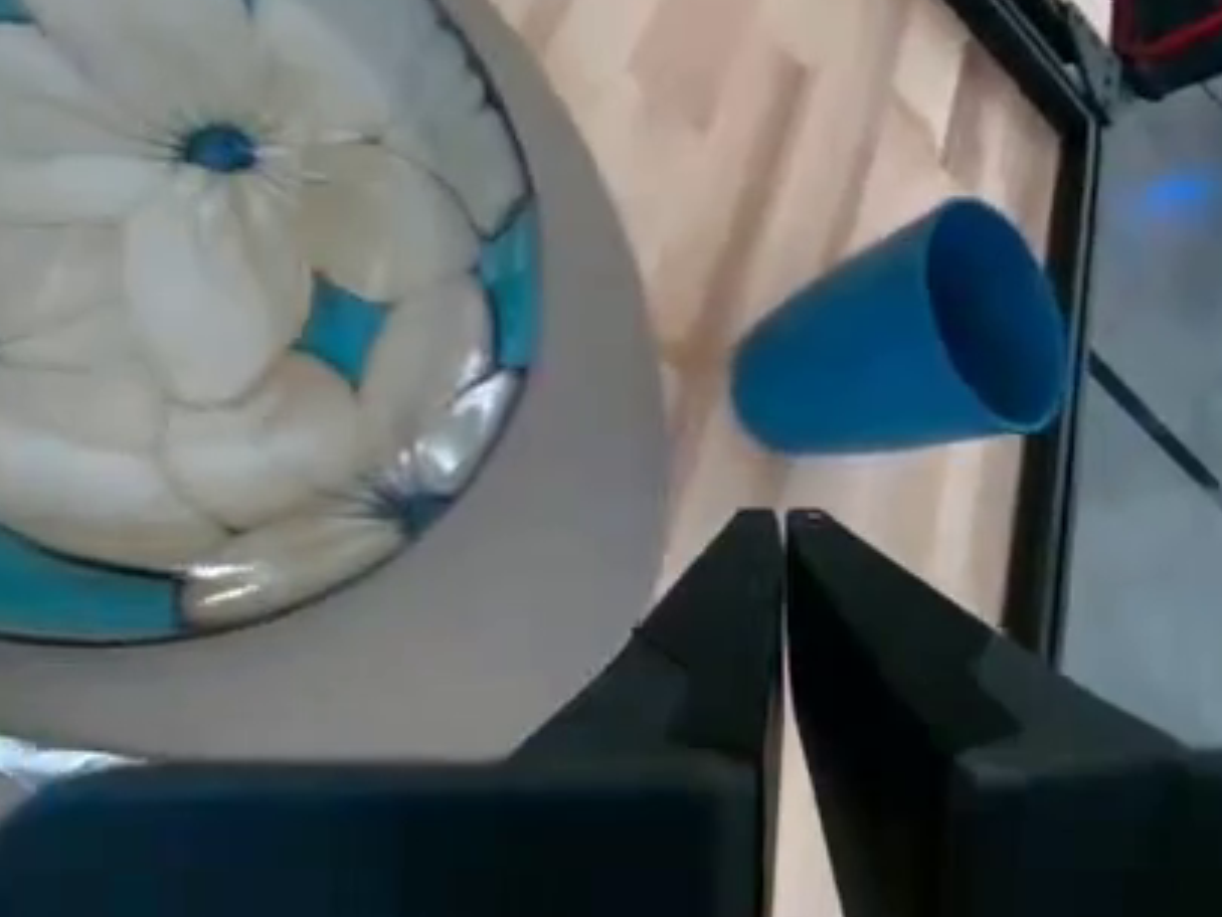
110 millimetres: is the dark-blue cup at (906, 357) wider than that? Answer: No
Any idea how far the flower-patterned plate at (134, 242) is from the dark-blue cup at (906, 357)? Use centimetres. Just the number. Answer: 21.9
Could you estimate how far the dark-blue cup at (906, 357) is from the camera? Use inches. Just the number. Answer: 12.2
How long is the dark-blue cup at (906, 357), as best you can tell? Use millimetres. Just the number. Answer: 113
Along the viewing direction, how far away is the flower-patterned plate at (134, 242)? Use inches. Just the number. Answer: 9.5
